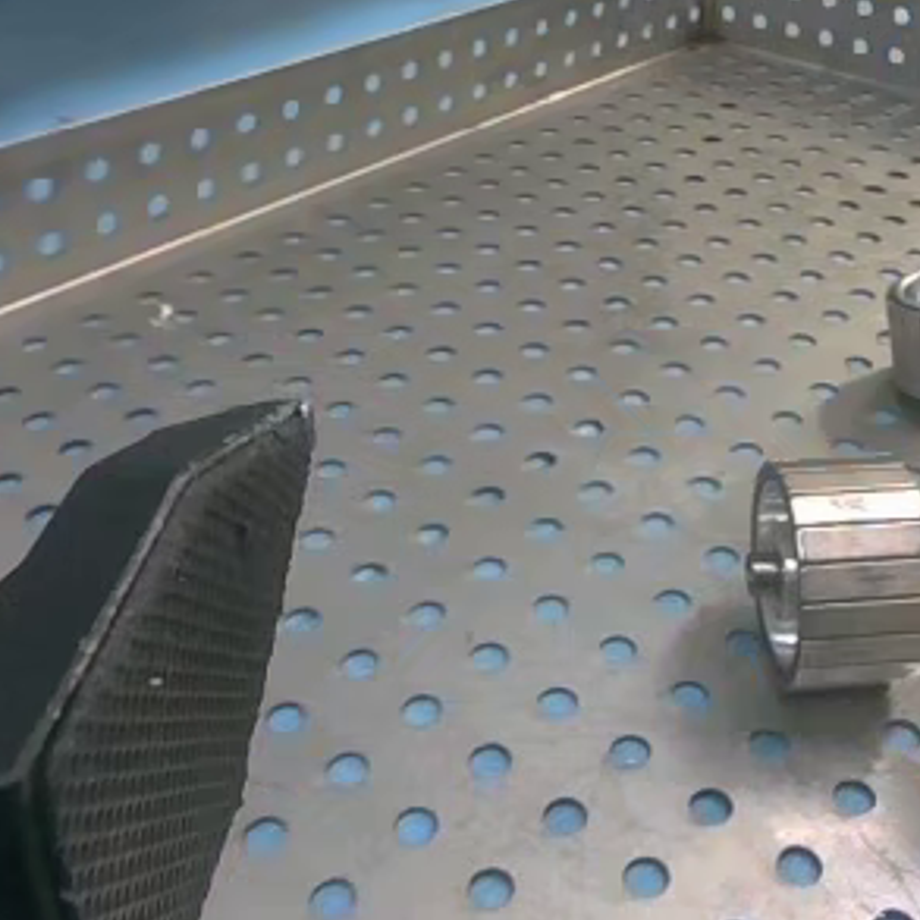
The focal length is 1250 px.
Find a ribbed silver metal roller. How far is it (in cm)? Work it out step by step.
Position in the image: (839, 563)
Edges: (840, 463), (848, 686)
Size in the image = sqrt((848 - 840)^2 + (686 - 463)^2) = 223 px
Physical size: about 3.3 cm
Depth = focal length * physical size / size in the image = 1250 * 3.3 / 223 = 18.5 cm
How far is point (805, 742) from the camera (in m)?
0.190
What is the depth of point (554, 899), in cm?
16.9
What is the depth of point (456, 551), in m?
0.225
